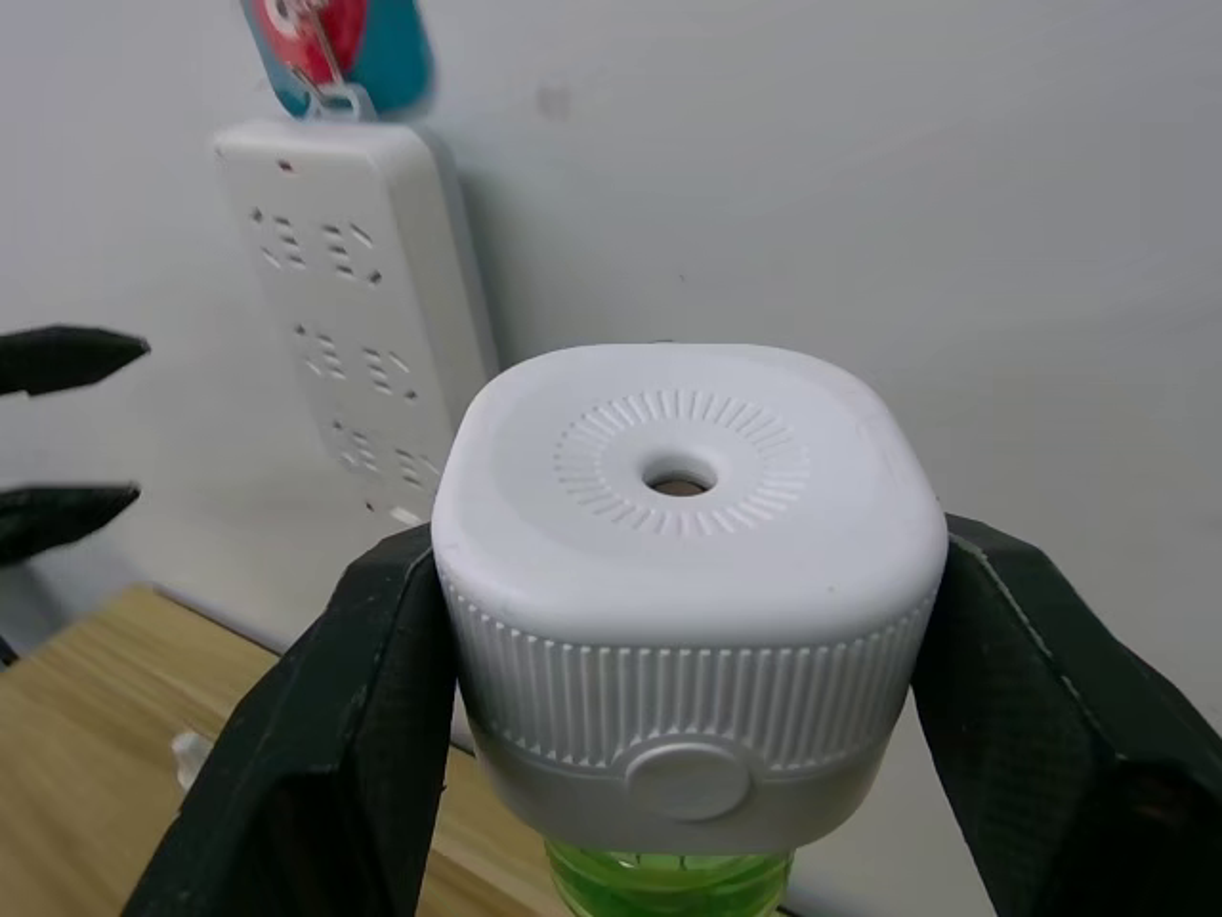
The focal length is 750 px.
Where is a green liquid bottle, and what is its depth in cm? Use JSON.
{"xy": [669, 879], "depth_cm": 9.3}
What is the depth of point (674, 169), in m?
0.221
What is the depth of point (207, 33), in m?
0.267
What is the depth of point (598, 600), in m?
0.069
